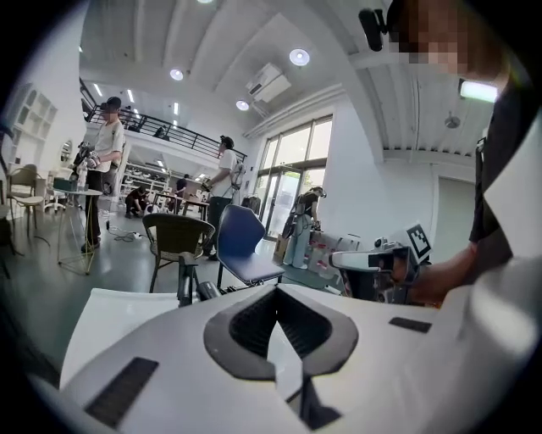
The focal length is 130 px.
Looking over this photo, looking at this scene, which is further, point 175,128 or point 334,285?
point 175,128

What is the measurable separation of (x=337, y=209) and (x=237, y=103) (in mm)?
5366

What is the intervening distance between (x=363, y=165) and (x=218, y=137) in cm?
597.1

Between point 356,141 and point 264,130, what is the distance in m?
4.341

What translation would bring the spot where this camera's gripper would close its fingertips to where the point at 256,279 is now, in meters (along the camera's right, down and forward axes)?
(-0.100, 0.304, 0.582)

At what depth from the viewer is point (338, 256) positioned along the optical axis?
0.592 feet

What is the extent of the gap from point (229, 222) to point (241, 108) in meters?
5.649

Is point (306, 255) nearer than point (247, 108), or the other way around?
point (306, 255)

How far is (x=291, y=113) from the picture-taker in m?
3.933

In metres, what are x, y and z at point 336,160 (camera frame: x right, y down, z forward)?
(1.547, -1.365, 2.730)

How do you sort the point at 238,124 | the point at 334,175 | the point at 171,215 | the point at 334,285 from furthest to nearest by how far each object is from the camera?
the point at 238,124 → the point at 334,175 → the point at 334,285 → the point at 171,215

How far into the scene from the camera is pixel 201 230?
769mm

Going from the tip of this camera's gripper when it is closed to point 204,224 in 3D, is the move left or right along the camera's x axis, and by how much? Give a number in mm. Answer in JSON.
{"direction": "left", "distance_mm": 446}

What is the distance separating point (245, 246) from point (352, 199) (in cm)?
237.8

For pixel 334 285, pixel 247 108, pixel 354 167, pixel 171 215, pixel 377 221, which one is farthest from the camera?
pixel 247 108

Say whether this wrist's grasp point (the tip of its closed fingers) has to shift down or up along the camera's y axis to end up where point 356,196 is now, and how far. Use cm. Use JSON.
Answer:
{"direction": "up", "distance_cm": 48.7}

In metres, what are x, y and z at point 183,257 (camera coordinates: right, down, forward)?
(-0.225, 0.101, 0.279)

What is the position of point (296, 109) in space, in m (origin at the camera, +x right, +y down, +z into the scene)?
(0.869, -3.793, 3.672)

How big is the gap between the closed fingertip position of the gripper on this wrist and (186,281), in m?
0.293

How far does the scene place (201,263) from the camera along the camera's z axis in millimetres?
1532

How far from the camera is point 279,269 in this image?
901 millimetres

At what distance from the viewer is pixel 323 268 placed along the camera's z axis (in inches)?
79.41

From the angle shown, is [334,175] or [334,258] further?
[334,175]

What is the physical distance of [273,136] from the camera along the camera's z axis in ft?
17.812

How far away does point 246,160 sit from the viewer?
6183 millimetres

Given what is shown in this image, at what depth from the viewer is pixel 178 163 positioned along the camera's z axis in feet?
16.614

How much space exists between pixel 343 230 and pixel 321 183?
152.9 centimetres
